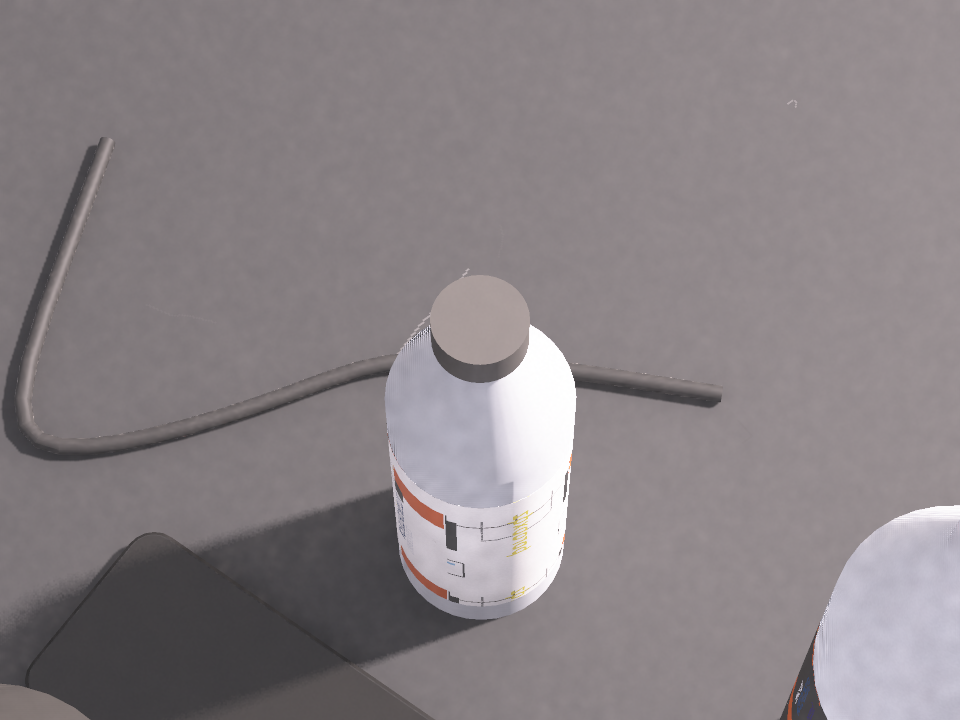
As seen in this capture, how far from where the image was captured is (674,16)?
94.8cm

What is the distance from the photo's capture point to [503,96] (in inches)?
36.66

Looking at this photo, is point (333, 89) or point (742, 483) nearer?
point (742, 483)

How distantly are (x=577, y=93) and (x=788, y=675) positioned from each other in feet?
0.848

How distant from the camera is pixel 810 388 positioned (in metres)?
0.875

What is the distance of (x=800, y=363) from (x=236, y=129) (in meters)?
0.247

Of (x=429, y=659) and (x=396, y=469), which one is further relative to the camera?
(x=429, y=659)

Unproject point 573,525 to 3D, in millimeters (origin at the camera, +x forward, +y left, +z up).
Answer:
(851, -35, -62)

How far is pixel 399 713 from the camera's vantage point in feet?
2.662

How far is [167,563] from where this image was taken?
2.742 ft

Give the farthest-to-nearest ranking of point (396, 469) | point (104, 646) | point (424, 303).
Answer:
point (424, 303) > point (104, 646) > point (396, 469)

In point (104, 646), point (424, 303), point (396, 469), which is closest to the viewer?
point (396, 469)

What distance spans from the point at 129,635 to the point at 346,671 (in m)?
0.080

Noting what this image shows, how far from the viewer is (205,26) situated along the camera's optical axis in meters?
0.946

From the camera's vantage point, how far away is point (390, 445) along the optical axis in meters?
0.743

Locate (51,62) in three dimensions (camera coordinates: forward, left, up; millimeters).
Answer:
(939, 177, 123)

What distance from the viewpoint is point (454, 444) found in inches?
27.86

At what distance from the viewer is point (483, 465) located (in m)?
0.712

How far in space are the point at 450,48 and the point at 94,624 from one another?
0.284 metres

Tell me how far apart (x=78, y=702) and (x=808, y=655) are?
276 mm

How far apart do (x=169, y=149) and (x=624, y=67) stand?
0.623ft

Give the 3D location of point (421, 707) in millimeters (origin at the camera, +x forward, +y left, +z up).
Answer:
(821, 21, -126)

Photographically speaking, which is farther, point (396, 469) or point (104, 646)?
point (104, 646)
